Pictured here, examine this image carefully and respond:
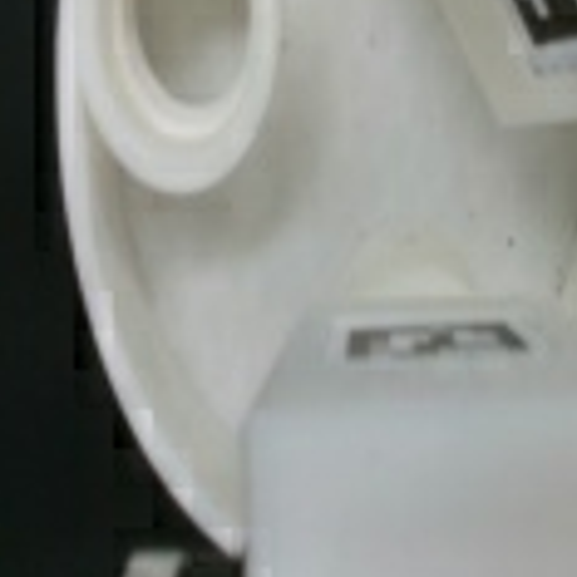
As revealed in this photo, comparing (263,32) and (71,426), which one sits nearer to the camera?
(263,32)

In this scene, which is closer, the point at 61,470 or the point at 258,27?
the point at 258,27

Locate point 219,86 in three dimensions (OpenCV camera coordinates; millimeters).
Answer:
(-13, -22, 152)

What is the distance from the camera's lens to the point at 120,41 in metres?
0.145

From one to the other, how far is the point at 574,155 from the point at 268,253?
0.062 m

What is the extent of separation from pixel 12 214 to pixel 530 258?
0.342 ft

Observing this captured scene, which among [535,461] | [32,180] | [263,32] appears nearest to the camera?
[535,461]

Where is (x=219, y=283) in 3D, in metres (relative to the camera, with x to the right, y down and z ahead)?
(-0.013, -0.001, 0.157)

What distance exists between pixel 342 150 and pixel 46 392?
0.068 metres

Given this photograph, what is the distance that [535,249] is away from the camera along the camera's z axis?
15.3 centimetres

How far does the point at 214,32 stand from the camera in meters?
0.150

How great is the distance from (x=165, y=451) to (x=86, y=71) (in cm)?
4.3

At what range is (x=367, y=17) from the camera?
149mm

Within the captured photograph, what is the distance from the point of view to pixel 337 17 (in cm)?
14.9

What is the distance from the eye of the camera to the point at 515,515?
6.9cm

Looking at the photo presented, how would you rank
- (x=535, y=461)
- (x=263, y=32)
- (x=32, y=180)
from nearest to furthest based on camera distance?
(x=535, y=461) → (x=263, y=32) → (x=32, y=180)

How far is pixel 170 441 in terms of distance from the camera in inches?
6.12

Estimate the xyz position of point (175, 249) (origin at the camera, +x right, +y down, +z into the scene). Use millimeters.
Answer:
(-22, -4, 156)

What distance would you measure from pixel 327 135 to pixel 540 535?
0.294ft

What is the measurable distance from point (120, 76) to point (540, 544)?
98mm

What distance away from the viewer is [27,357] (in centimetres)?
16.9

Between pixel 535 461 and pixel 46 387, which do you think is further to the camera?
pixel 46 387

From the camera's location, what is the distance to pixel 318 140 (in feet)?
0.500
